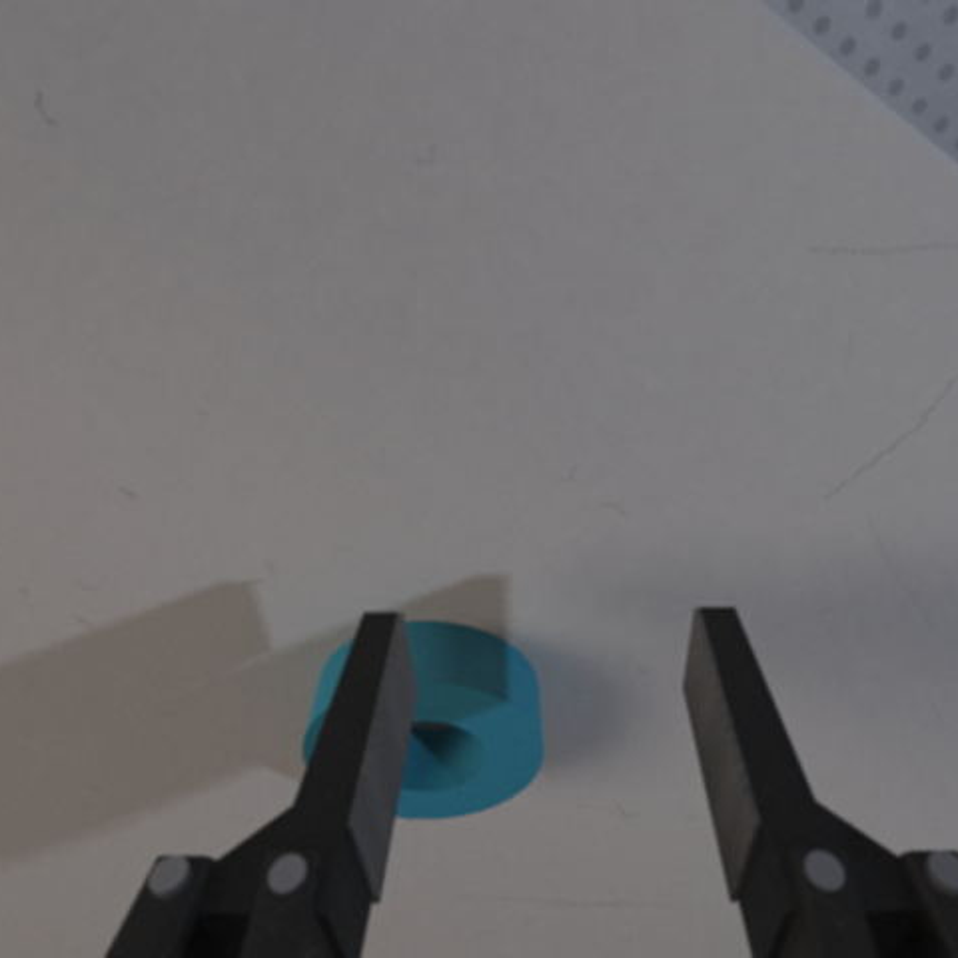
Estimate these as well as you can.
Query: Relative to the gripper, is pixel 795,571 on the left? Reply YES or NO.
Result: NO
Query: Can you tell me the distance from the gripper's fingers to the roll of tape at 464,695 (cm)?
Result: approx. 3.8 centimeters
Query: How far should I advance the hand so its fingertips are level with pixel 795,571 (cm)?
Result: approx. 3.6 centimeters
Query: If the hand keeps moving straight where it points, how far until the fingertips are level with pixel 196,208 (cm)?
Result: approx. 2.6 centimeters
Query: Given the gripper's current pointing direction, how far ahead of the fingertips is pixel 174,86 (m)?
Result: approx. 0.026 meters
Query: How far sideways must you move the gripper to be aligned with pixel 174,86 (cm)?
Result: left by 5.7 centimeters
